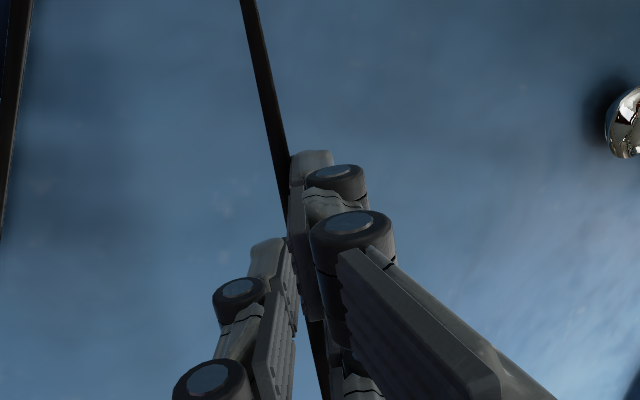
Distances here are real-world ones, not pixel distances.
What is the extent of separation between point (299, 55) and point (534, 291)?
0.772 feet

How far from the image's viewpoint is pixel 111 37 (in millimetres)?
175

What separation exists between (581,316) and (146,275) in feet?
1.048

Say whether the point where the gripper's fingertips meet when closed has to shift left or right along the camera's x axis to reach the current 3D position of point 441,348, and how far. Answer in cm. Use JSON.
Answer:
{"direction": "right", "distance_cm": 1.8}

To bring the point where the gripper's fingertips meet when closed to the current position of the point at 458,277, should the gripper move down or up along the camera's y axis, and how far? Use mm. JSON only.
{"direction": "down", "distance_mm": 21}

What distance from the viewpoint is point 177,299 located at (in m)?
0.221

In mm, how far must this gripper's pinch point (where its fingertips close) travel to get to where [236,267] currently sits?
91

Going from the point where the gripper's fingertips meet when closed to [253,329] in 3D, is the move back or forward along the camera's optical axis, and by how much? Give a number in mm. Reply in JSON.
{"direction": "back", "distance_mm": 35}

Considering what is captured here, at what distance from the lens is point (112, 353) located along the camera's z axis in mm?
217

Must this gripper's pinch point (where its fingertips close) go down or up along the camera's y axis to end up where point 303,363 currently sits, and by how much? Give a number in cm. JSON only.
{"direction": "down", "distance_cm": 6.5}

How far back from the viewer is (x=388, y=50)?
22.2cm

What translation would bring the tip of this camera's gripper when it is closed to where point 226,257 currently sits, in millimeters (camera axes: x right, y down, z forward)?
(-39, 1, 80)

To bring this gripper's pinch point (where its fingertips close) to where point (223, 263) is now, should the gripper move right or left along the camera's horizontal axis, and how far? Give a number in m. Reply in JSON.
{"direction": "left", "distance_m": 0.041}

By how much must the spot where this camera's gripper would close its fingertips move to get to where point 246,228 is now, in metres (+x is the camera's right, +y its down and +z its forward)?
(-0.030, -0.013, 0.079)

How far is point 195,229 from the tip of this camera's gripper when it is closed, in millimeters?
87

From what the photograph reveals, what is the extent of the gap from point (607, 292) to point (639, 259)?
0.036 metres

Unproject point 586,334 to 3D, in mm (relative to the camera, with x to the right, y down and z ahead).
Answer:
(210, 106, 372)

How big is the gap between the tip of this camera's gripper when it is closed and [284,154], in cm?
4.1

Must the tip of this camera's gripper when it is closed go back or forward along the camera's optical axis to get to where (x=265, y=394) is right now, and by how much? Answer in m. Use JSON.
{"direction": "back", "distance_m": 0.046}

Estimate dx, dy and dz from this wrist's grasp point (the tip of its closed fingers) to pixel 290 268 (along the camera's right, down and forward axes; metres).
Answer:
(-0.004, -0.005, 0.005)
